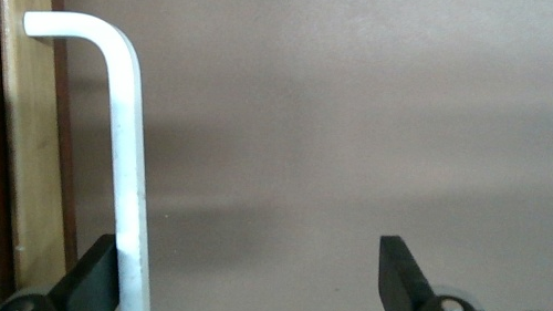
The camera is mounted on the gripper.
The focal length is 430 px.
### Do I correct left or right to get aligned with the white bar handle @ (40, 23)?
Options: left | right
left

